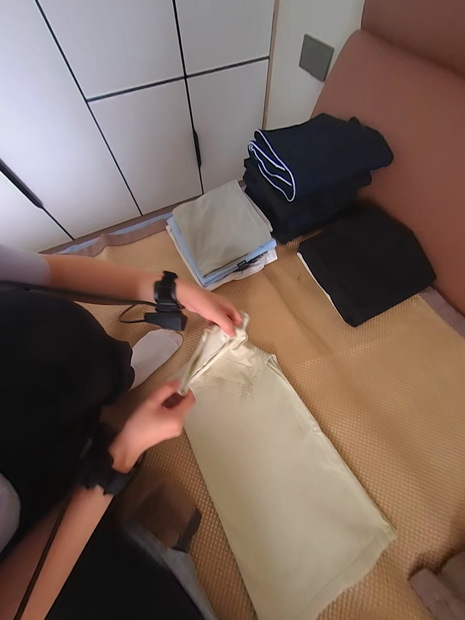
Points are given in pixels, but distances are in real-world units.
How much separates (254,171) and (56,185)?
4.621 feet

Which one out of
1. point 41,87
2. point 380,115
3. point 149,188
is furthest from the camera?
point 149,188

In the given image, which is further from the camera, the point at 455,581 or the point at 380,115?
the point at 380,115

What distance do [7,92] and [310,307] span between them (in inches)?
62.59

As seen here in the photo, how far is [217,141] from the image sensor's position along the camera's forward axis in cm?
111.2

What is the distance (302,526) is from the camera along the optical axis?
0.370 metres

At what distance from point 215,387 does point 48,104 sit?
1.452 metres

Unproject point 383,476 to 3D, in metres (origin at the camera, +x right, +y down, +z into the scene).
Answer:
(0.282, 0.309, 0.394)

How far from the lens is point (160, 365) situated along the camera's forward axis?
520mm

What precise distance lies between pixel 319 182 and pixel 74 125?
1249mm

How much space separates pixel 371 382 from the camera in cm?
46.8

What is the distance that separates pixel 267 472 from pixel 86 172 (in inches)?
66.11

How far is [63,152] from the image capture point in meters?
1.149

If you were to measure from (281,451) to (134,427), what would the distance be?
297 millimetres

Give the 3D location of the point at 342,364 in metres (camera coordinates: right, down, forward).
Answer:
(0.254, 0.125, 0.488)

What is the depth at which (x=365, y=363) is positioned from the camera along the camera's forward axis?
0.487 meters

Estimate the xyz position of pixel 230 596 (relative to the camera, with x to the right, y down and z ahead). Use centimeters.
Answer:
(-0.2, 46.1, 34.1)

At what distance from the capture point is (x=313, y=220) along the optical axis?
0.597 meters

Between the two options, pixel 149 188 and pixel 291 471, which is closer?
pixel 291 471

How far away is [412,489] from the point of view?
38.0 cm

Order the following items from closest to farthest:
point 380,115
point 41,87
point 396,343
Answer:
point 396,343 → point 380,115 → point 41,87

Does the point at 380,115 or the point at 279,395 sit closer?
the point at 279,395

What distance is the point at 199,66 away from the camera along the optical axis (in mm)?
800
